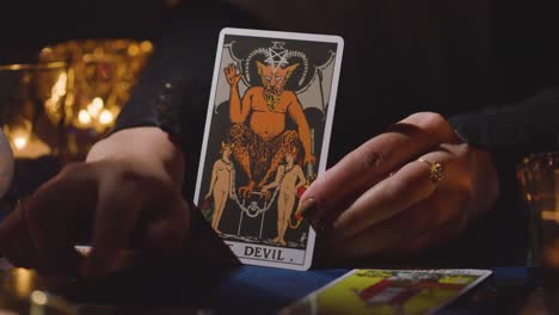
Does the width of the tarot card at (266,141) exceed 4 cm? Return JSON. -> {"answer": true}
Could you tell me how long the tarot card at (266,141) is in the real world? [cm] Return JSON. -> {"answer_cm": 11.2}
